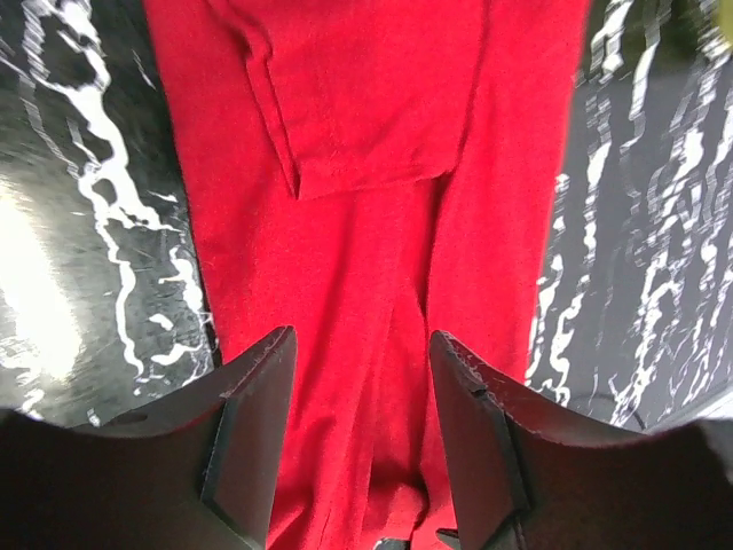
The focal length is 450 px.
The red cloth at pixel column 378, row 230 has a depth from the camera of 247 mm.
Measured in 3D, the distance from the red cloth at pixel column 378, row 230 to the point at column 639, row 78 is 241 mm.
The 3D distance between the point at column 115, row 193 and the point at column 643, row 273 comes to 439 mm.
The point at column 639, row 78 appears at a camera distance of 324 mm.
